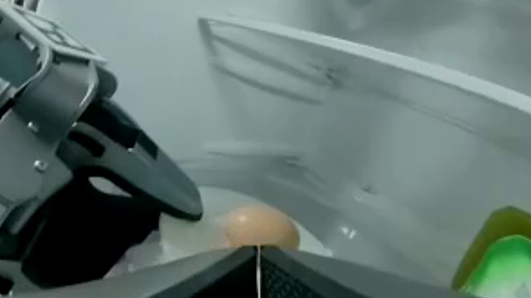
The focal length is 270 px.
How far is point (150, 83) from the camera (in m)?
0.27
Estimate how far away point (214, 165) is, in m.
0.37
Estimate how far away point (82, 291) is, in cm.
6.3
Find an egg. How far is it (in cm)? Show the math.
Position in the image: (259, 228)
Edges: (221, 224), (296, 227)
Size in pixels = sqrt((296 - 221)**2 + (227 - 224)**2) = 75 px
Physical size ~ 5.7 cm
Distance = focal length * physical size / size in pixels = 270 * 5.7 / 75 = 20.5 cm
